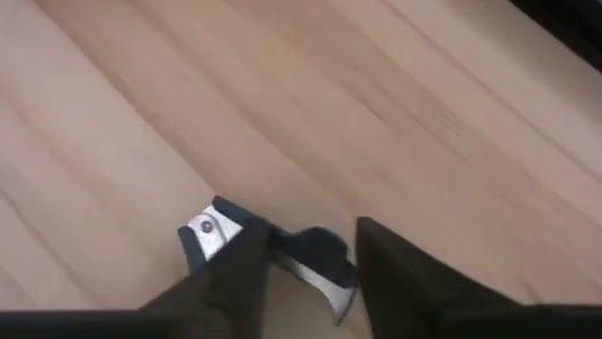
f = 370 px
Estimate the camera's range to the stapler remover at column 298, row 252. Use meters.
0.102
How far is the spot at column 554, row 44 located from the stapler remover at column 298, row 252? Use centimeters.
11.0
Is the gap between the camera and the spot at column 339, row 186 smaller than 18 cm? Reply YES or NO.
YES
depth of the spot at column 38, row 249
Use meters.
0.107
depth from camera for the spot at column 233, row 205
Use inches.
4.2
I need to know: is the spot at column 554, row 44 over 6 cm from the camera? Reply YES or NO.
YES
